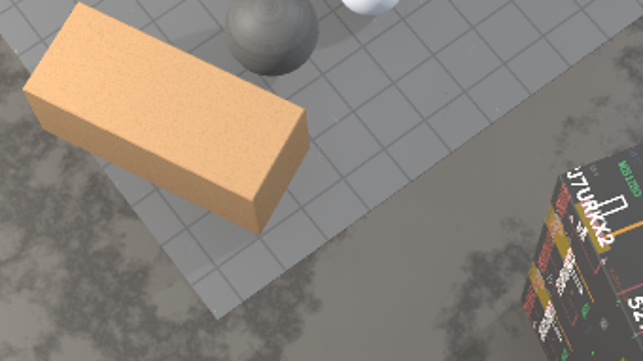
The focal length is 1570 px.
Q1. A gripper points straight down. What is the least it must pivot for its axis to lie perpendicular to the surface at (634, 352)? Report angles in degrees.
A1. 89 degrees

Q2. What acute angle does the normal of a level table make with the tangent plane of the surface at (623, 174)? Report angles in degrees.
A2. 90 degrees

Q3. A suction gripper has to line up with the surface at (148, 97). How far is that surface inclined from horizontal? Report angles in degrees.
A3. 0 degrees

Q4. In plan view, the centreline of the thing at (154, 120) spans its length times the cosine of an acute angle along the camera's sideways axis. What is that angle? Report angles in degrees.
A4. 28 degrees

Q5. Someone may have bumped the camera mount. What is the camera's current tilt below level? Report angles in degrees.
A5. 69 degrees

